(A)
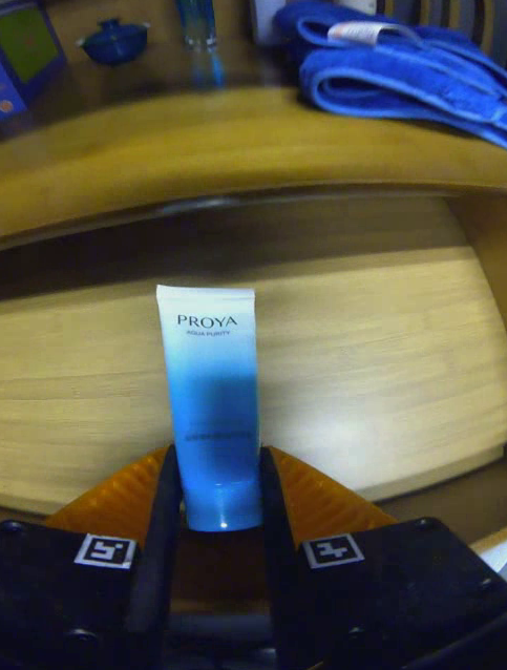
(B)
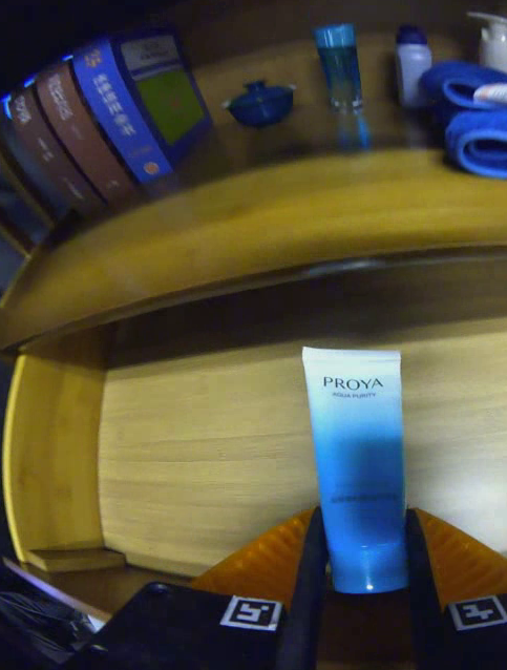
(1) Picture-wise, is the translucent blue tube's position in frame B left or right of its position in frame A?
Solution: Right
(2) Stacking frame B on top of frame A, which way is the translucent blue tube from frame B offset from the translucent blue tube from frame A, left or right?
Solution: Right
